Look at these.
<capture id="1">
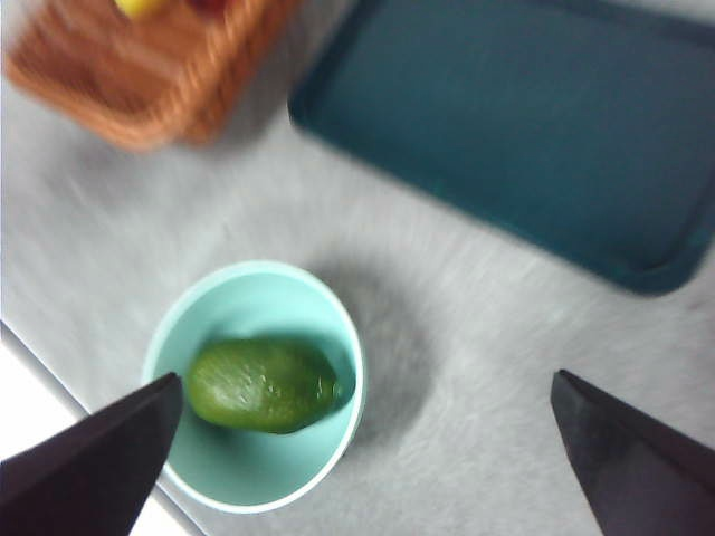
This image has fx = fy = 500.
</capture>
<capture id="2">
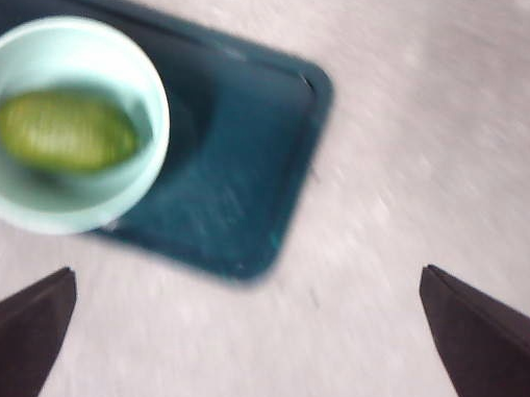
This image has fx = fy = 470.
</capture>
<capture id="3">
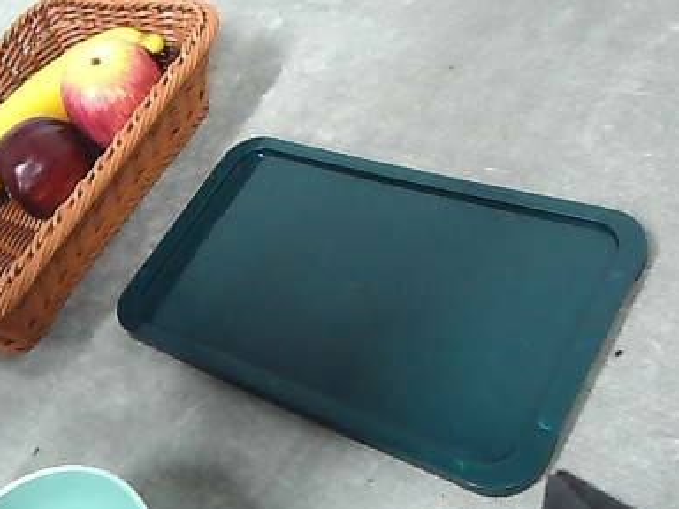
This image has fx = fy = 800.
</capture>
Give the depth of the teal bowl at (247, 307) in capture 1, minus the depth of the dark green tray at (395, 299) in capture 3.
-13.2 centimetres
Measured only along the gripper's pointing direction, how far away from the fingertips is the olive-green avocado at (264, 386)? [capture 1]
10.7 centimetres
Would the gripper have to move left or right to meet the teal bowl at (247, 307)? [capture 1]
left
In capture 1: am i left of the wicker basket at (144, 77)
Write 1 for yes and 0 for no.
0
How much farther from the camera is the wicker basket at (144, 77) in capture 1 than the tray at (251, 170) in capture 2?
7.5 centimetres
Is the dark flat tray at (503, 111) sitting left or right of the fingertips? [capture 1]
right
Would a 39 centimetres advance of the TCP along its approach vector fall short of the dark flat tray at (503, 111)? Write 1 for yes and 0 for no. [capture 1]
0
